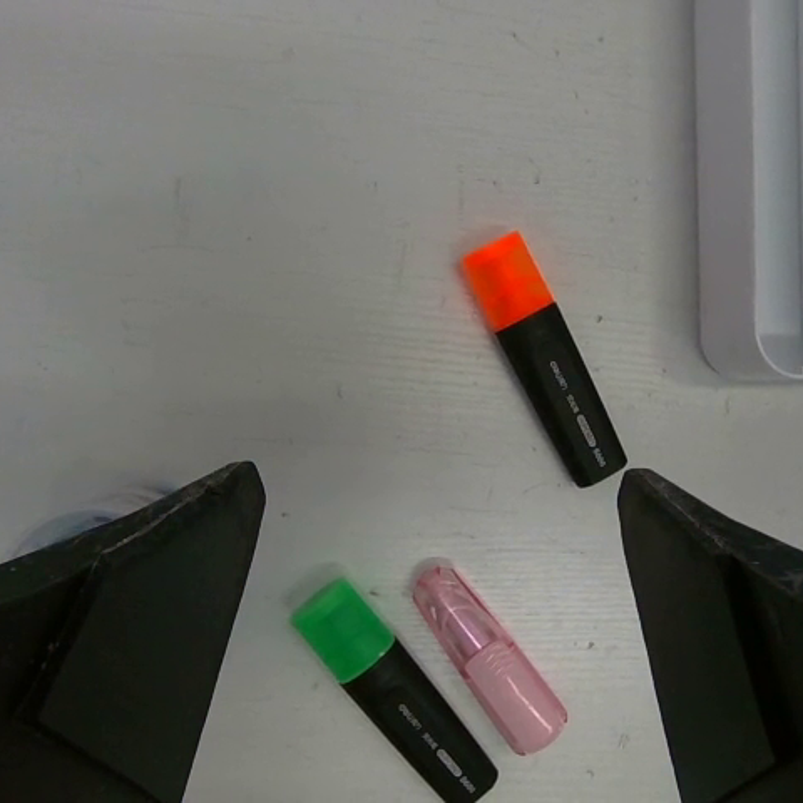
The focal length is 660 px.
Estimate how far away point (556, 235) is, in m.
0.272
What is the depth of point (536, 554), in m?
0.272
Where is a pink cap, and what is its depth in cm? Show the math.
Pixel: (527, 711)
Edge pixels: (424, 571), (550, 744)
Apparent span = sqrt((550 - 424)^2 + (744 - 571)^2) = 214 px
True span: about 8.6 cm
Depth = focal length * true span / apparent span = 660 * 8.6 / 214 = 26.5 cm
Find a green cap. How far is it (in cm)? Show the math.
Pixel: (348, 636)
Edge pixels: (314, 594), (371, 664)
Apparent span = sqrt((371 - 314)^2 + (664 - 594)^2) = 90 px
True span: about 3.4 cm
Depth = focal length * true span / apparent span = 660 * 3.4 / 90 = 24.9 cm
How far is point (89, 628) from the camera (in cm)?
8.4
